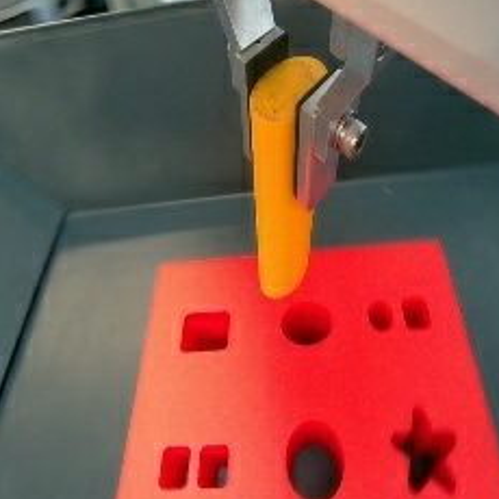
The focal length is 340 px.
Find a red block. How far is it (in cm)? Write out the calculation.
Location: (367, 374)
Edge pixels: (139, 376), (478, 376)
Apparent size = 478 - 139 = 339 px
True size ~ 22.9 cm
Depth = focal length * true size / apparent size = 340 * 22.9 / 339 = 23.0 cm
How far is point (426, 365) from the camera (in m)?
0.223
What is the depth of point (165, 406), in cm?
22.9
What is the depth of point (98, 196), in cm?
38.6
